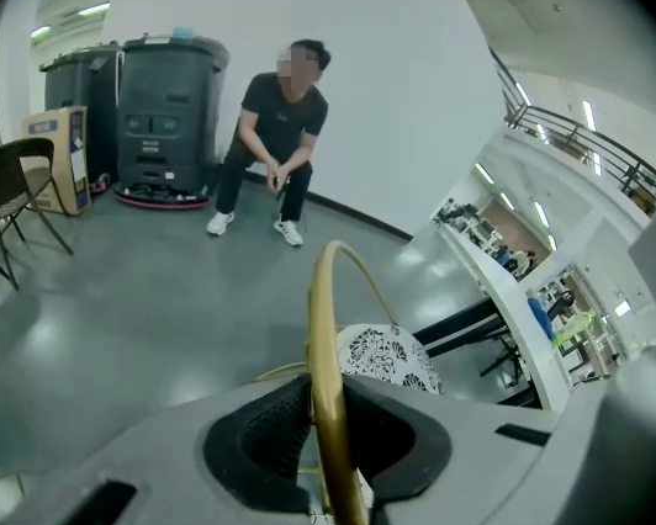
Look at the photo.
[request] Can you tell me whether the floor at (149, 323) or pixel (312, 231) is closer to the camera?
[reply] the floor at (149, 323)
